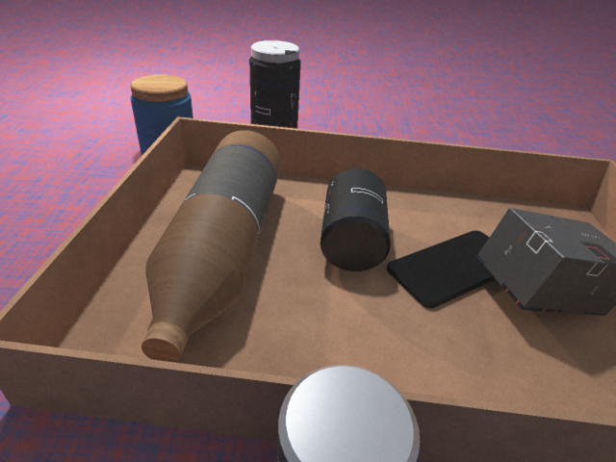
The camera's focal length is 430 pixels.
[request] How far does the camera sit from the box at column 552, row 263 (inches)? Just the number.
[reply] 14.8
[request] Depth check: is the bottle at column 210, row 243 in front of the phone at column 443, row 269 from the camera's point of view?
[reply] Yep
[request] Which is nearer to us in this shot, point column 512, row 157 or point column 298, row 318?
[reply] point column 298, row 318
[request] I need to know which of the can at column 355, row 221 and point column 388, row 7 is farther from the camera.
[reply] point column 388, row 7
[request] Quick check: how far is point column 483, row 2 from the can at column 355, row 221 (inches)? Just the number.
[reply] 87.0
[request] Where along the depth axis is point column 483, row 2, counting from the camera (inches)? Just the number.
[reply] 84.2
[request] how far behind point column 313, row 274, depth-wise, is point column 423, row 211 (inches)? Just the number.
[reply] 4.5
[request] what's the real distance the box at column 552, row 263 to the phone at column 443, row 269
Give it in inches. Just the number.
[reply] 4.7
